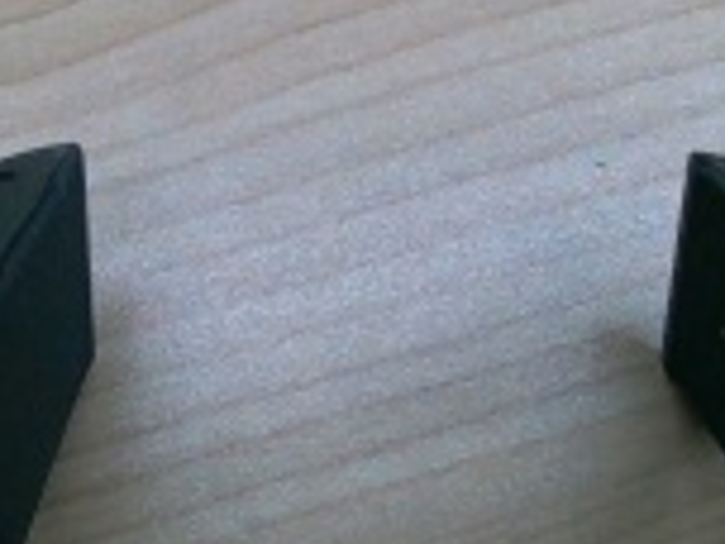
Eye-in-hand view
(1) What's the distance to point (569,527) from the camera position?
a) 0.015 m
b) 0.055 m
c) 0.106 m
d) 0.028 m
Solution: c
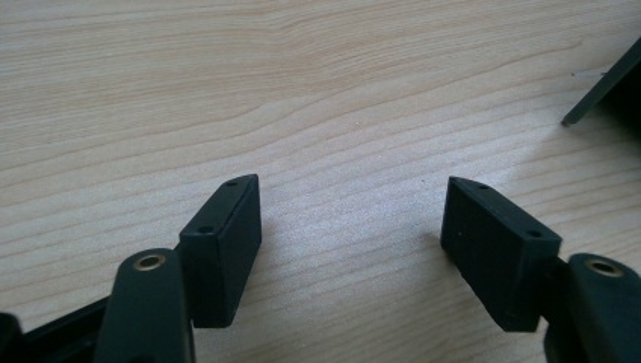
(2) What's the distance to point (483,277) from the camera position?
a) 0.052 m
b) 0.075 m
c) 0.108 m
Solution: b
